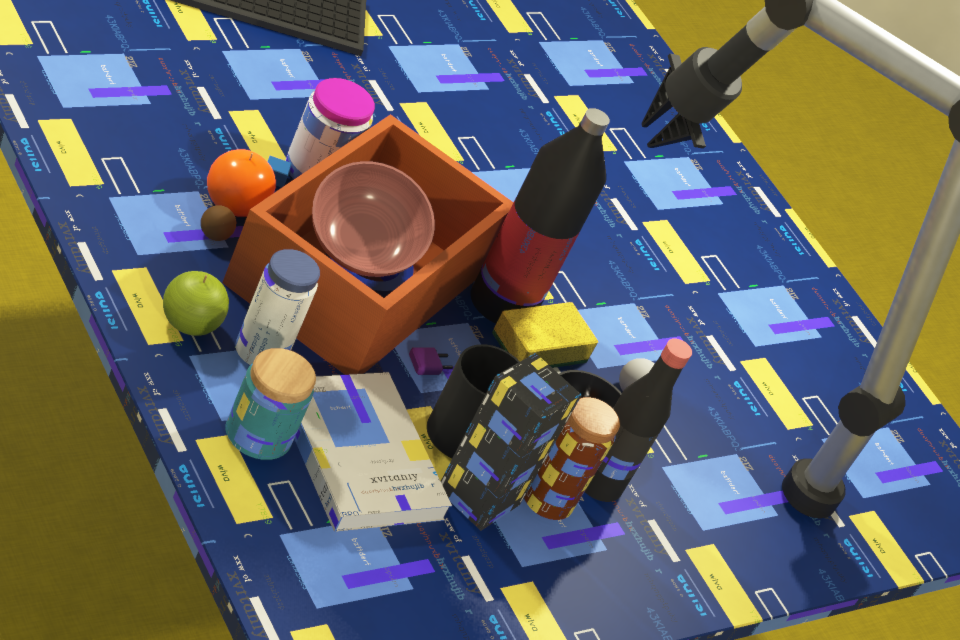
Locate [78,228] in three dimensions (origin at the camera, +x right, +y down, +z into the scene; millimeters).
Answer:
(-470, -107, 2404)

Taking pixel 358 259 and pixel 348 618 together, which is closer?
pixel 348 618

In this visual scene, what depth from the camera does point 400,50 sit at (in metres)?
2.89

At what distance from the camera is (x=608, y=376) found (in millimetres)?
2554

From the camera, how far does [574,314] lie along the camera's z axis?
2.55 metres

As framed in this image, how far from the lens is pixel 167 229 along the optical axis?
2457 mm

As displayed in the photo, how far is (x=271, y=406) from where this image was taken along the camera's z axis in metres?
2.18

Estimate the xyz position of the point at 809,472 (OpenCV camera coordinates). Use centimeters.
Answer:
(40.0, 18.5, 248.8)

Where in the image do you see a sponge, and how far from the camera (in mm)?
(546,334), 2506 mm

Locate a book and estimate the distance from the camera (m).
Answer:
(367, 455), 2.272 m

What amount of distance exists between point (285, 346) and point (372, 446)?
0.15 metres

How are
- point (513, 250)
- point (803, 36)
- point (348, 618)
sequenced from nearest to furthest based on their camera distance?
point (348, 618), point (513, 250), point (803, 36)

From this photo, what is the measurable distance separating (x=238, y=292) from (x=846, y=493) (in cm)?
79.4

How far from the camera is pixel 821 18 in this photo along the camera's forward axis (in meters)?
2.28

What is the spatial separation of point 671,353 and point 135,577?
1.07m

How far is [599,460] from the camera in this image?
2.28 m

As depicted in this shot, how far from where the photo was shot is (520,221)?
245.8 centimetres

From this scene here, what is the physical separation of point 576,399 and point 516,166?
656mm
